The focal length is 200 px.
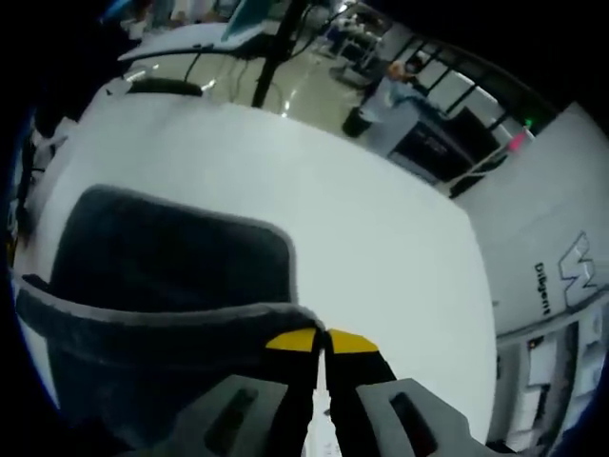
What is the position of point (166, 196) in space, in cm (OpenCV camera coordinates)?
(-18.3, -5.1, 19.0)

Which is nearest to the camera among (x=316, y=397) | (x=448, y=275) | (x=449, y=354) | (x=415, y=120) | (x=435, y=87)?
(x=316, y=397)

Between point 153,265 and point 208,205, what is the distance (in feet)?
0.318

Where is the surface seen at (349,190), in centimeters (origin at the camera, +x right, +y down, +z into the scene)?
(5.3, -8.0, 33.1)

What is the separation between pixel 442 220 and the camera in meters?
0.460

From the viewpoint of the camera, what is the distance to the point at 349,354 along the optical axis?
0.261 ft

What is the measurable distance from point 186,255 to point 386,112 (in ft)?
7.049

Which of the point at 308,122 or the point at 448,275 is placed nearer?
the point at 448,275

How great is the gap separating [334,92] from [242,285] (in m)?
3.055

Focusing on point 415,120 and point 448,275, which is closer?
point 448,275

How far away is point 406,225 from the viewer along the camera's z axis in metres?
0.367

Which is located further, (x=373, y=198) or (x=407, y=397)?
(x=373, y=198)

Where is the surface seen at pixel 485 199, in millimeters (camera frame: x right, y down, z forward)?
(1831, -426, 1619)

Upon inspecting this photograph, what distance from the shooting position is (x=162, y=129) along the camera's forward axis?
0.717 feet

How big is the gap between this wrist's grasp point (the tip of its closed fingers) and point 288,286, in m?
0.096

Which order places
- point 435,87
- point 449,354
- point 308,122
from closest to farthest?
point 449,354 < point 308,122 < point 435,87

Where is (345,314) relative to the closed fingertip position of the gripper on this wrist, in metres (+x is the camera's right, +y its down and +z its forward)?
(0.022, 0.037, 0.104)

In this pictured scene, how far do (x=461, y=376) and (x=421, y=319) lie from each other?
0.214 meters

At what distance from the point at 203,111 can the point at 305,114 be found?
5.898ft

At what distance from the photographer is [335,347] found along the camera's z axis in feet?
0.280

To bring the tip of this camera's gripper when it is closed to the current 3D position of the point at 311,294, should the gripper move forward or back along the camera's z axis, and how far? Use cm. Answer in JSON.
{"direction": "forward", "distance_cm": 9.6}

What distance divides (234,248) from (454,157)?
2.246 meters

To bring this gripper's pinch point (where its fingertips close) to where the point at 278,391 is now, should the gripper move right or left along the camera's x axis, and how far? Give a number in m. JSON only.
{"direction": "left", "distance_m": 0.025}

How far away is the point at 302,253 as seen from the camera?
24.2cm

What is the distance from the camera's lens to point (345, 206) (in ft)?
1.018

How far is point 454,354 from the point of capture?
28.5 cm

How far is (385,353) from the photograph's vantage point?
0.752 ft
